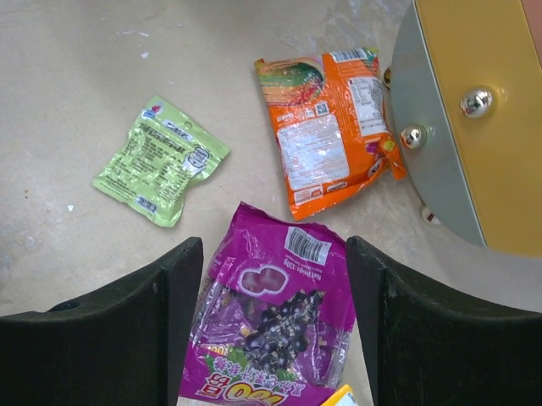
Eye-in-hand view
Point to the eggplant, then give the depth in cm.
not in view
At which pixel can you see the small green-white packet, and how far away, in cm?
<161, 161>, 31cm
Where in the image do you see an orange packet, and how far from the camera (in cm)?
<330, 127>, 32cm
